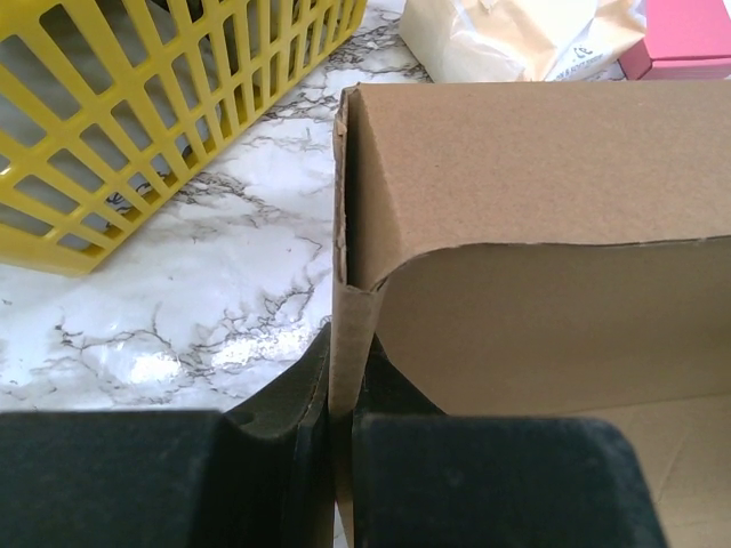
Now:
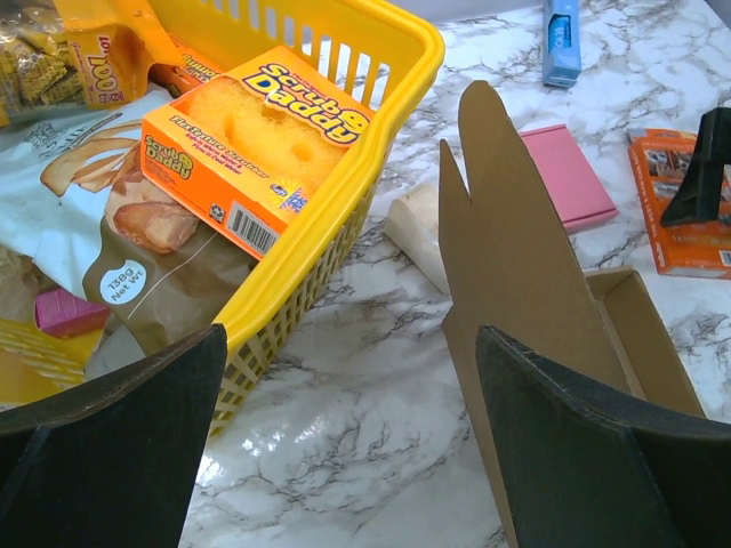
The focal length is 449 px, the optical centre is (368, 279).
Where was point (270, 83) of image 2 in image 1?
out of view
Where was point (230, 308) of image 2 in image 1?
out of view
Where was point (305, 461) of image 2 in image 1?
[224, 324]
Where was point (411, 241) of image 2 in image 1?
[436, 36]
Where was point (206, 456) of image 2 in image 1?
[80, 292]
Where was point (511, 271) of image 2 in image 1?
out of view
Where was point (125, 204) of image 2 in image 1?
out of view
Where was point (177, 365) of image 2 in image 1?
on the gripper
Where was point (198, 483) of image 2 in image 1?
[61, 327]
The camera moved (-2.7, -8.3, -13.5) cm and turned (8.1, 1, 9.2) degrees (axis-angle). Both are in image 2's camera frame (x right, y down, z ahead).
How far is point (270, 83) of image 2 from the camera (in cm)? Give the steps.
Match in image 1: out of view, so can't triangulate
Depth ≈ 29.0 cm
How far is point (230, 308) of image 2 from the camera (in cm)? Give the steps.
Match in image 1: out of view, so can't triangulate
Depth ≈ 19.3 cm
